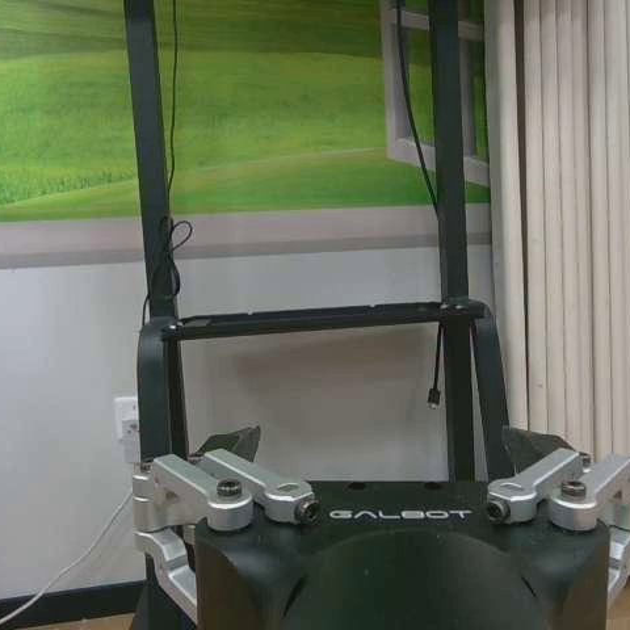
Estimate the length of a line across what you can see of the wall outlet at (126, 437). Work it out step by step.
Real size ≈ 12.4 cm
Edge pixels: (125, 396), (128, 462)
Size in the image = √((128 - 125)² + (462 - 396)²) = 66 px
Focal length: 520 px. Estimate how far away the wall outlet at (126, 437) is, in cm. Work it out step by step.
Distance from the camera = focal length · real size / size in the image = 520 · 12.4 / 66 = 97.7 cm
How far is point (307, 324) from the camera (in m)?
0.733
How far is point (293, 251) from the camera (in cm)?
101.0
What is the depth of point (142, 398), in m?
0.729
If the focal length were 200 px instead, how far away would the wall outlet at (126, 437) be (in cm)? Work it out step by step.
Distance from the camera = focal length · real size / size in the image = 200 · 12.4 / 66 = 37.6 cm
